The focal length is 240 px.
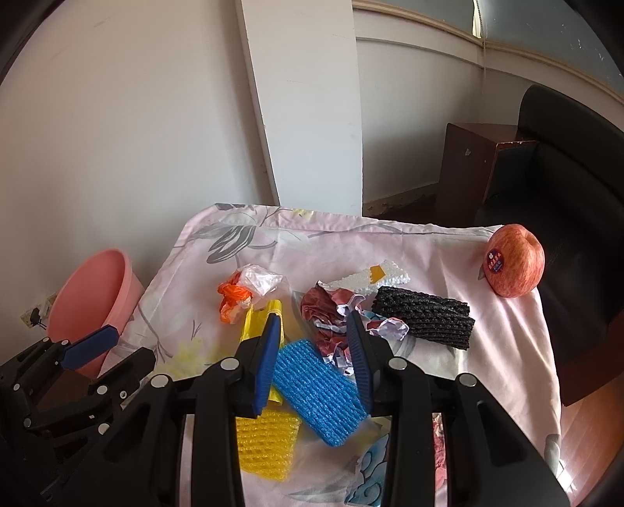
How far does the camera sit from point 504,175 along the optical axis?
53.2 centimetres

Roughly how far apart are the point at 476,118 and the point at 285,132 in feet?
4.126

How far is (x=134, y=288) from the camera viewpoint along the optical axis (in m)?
0.262

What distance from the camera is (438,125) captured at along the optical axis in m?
0.960

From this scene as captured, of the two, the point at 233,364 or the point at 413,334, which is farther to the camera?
the point at 413,334

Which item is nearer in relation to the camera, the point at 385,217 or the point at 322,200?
the point at 322,200

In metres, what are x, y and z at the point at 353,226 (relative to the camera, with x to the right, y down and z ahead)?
(0.052, -0.039, 0.306)

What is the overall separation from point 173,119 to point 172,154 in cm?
10.1

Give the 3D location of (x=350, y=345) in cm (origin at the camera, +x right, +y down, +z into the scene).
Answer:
(1.9, 4.4, 11.2)

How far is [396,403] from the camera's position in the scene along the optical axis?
2.53 inches

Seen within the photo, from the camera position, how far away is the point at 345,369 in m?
0.178

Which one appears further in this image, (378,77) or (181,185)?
(378,77)

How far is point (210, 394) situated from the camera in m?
0.061

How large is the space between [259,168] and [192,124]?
246 millimetres

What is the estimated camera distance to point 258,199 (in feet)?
2.429

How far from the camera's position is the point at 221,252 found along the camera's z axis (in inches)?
12.46

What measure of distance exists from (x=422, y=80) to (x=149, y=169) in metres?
1.110

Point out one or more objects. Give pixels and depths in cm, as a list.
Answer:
- stickered apple [515, 266]: 17.9 cm
